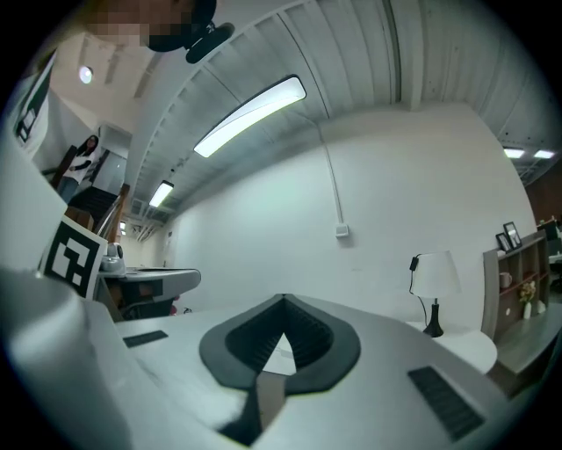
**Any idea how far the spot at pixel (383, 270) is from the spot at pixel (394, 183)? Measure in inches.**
My estimate is 23.0 in.

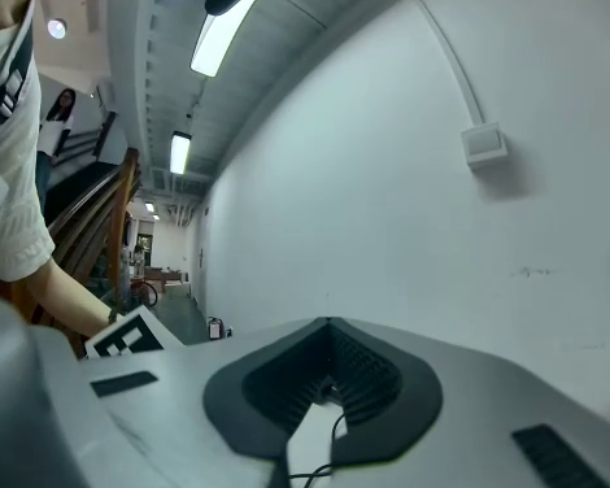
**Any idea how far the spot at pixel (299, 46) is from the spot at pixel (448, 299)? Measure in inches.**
My estimate is 66.7 in.

